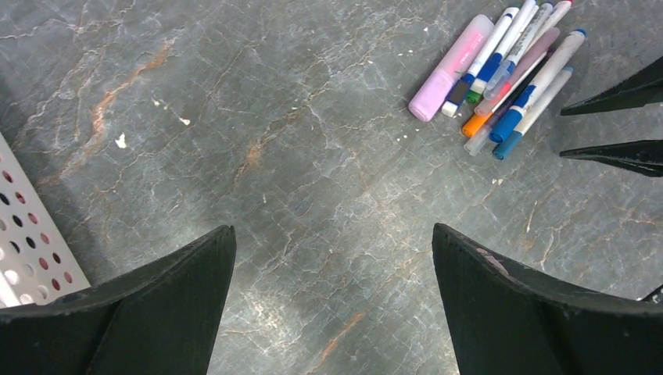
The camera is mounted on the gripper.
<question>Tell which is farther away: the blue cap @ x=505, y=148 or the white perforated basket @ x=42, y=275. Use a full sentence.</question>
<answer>Between the blue cap @ x=505, y=148 and the white perforated basket @ x=42, y=275, the greater distance from the camera belongs to the blue cap.</answer>
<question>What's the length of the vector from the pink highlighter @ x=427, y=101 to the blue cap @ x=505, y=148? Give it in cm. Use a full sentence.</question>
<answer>A string stretched from the pink highlighter @ x=427, y=101 to the blue cap @ x=505, y=148 would measure 9.1 cm.</answer>
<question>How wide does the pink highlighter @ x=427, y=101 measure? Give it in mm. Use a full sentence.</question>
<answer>The pink highlighter @ x=427, y=101 has a width of 22 mm.</answer>
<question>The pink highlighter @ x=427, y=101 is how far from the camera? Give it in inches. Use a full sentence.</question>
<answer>The z-distance from the camera to the pink highlighter @ x=427, y=101 is 11.4 in.</answer>
